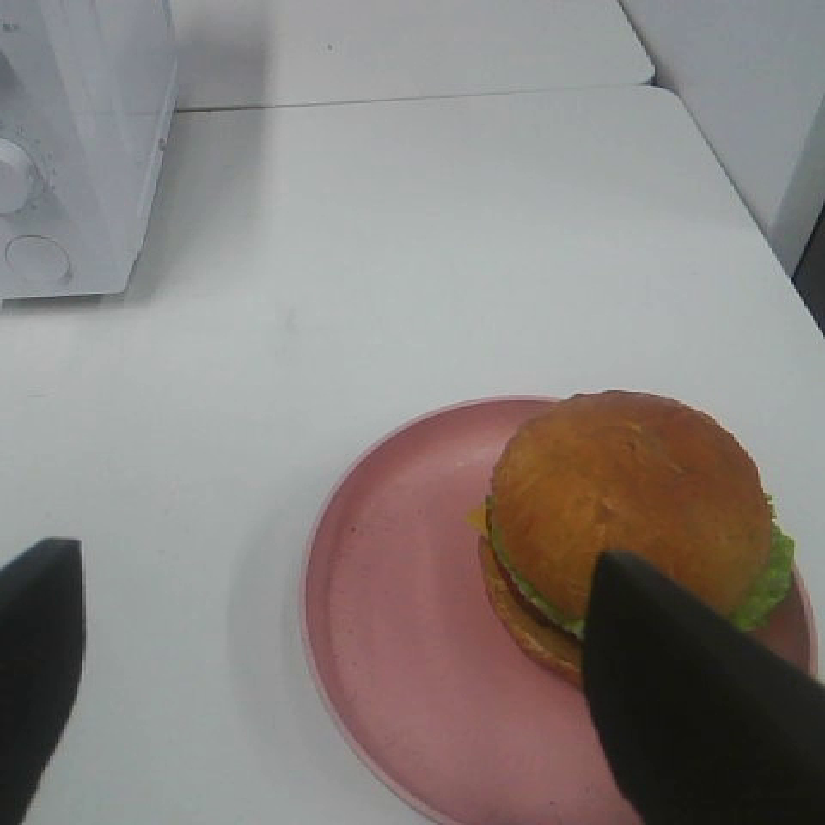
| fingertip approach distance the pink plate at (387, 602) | 8.7 in. |
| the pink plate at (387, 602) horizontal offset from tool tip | 0.9 in to the right. |
